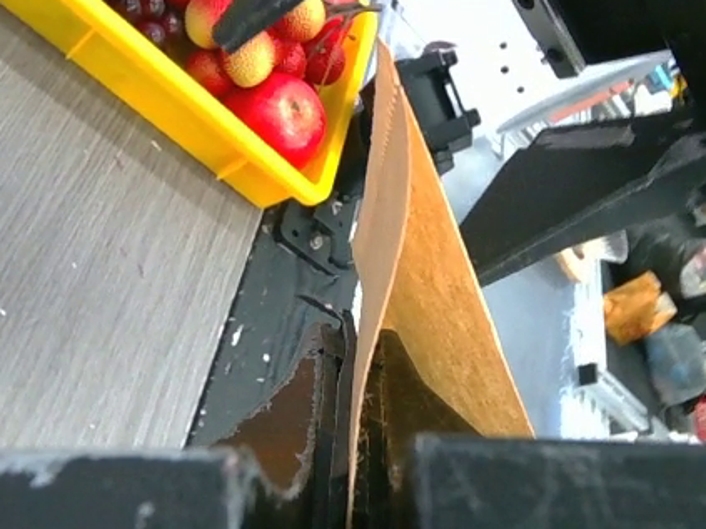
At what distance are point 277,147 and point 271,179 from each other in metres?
0.02

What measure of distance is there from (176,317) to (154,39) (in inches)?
7.04

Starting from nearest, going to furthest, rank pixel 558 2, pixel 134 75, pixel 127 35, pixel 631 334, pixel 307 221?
pixel 558 2
pixel 127 35
pixel 134 75
pixel 307 221
pixel 631 334

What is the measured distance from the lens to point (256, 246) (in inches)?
19.35

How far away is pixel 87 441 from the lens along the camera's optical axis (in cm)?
35.8

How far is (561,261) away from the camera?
854 millimetres

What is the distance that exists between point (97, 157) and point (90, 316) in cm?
10.3

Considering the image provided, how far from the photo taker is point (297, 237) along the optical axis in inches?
20.34

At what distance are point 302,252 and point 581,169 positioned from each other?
0.35 meters

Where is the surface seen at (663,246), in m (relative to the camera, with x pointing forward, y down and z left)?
(3.250, -0.093, -1.563)

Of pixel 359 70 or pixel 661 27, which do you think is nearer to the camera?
pixel 661 27

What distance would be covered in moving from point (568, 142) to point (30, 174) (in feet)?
1.02

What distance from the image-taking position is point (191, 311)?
1.420ft

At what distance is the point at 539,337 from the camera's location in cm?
78.7

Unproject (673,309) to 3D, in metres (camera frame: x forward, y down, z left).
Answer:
(3.169, 0.221, -1.573)

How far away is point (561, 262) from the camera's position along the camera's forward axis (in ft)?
2.81

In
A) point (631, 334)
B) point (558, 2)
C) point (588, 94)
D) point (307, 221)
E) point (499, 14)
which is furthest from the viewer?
point (631, 334)

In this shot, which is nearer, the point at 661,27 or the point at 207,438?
the point at 661,27

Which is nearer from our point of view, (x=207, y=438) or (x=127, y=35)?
(x=127, y=35)

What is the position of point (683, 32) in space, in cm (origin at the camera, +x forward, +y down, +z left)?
(16.5, -6.0, -8.5)

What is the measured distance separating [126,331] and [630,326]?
3.08 m

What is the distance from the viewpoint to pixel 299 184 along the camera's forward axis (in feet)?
1.49

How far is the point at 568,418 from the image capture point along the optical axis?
0.78 meters
